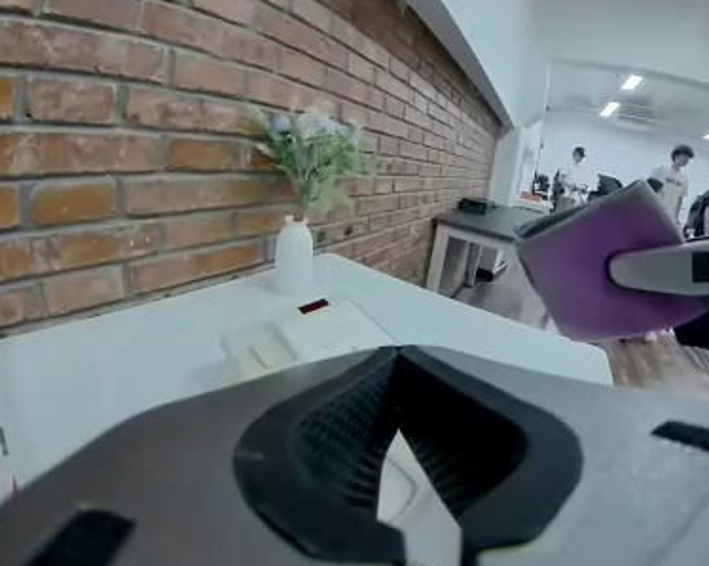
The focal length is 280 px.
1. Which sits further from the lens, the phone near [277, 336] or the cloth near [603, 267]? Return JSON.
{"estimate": "phone"}
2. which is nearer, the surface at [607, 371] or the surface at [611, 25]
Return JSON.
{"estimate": "surface at [607, 371]"}
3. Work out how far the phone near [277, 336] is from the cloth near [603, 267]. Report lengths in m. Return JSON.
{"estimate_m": 0.292}
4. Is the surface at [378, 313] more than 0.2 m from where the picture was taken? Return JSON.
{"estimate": true}
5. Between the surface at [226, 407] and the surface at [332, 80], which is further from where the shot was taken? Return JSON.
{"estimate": "surface at [332, 80]"}
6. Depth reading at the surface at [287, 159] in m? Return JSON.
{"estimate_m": 0.441}
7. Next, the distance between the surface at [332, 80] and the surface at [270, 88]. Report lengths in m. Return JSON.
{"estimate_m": 0.168}
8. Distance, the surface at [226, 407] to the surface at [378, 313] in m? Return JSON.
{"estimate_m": 0.398}
